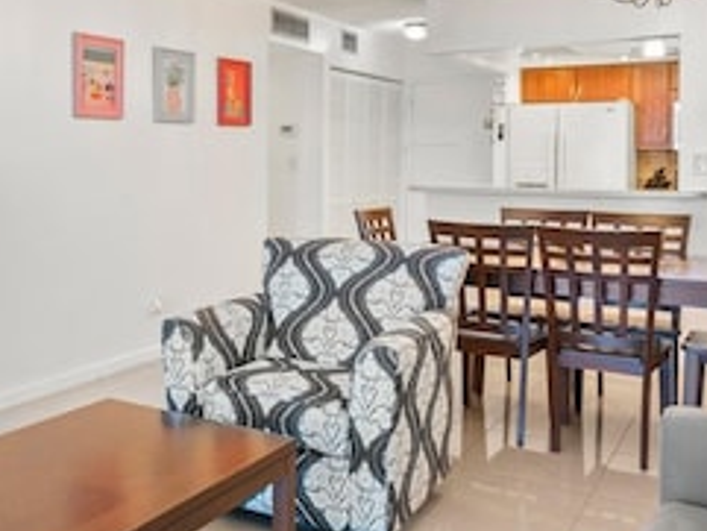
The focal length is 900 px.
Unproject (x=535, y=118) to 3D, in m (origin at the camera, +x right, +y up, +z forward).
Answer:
(1.21, 1.06, 6.72)

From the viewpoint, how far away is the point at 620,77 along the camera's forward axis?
769cm

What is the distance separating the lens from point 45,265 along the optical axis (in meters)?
4.19

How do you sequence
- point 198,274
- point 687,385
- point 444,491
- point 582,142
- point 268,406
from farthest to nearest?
point 582,142 > point 198,274 > point 687,385 > point 444,491 > point 268,406

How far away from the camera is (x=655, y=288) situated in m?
3.76

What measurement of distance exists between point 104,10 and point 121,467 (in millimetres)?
3046

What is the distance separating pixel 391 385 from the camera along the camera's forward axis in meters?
2.77

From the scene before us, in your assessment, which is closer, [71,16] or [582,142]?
[71,16]

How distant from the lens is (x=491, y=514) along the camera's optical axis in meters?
3.26

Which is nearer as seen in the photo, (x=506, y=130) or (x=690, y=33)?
(x=690, y=33)

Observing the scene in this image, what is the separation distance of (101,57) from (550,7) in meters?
2.91

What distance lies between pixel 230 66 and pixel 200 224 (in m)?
1.06

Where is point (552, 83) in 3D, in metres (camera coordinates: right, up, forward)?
(1.57, 1.54, 7.90)

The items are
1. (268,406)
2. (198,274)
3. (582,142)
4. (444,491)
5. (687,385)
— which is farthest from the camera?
(582,142)

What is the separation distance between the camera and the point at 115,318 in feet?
15.7

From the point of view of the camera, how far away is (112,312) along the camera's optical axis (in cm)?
475

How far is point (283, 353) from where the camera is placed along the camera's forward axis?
3.46m

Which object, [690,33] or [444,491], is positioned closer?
[444,491]

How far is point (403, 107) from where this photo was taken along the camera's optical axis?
25.5ft

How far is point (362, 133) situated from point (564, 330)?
13.1 feet

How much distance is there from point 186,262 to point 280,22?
2.02 meters

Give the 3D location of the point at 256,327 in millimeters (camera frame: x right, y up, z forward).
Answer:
(-378, -226, 3405)

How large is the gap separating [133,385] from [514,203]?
2970mm
